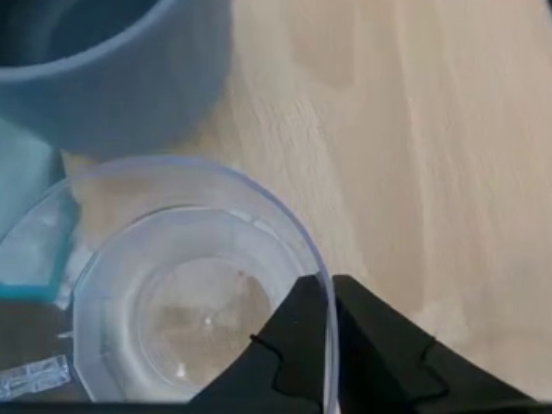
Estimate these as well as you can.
Please report the distance between the lens and the spot at pixel [290, 369].
[a] 6.4 cm
[b] 3.4 cm
[c] 1.8 cm
[d] 12.3 cm
Answer: a
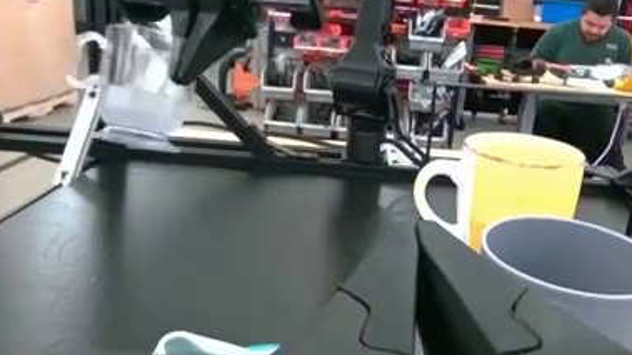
Please report the distance between the lens and the spot at pixel [49, 94].
[a] 1141.7 cm
[b] 377.9 cm
[c] 656.8 cm
[d] 1984.4 cm
Answer: b
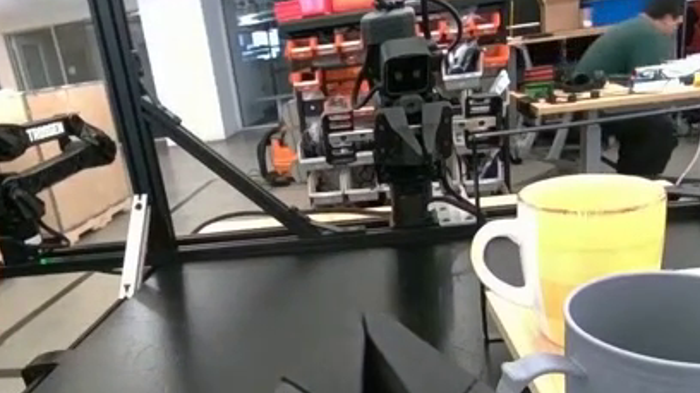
Please report the distance between the lens and the spot at pixel [117, 268].
[a] 157.3 cm
[b] 79.0 cm
Answer: b
